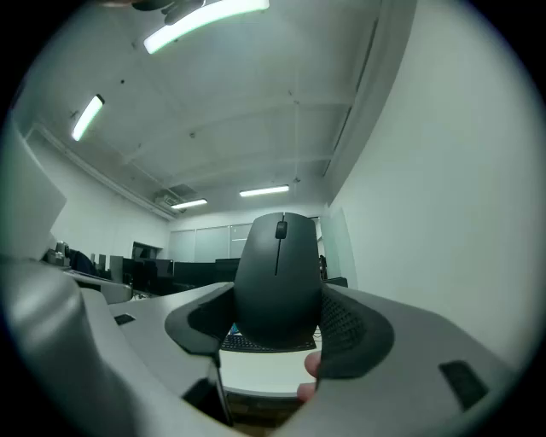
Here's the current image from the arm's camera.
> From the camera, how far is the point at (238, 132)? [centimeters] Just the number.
256.5
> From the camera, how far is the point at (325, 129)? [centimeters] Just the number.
263.8
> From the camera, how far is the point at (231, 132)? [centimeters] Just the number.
252.9
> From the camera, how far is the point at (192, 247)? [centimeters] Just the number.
410.6
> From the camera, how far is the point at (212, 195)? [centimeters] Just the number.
454.1
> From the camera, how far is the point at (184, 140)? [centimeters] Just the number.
240.6
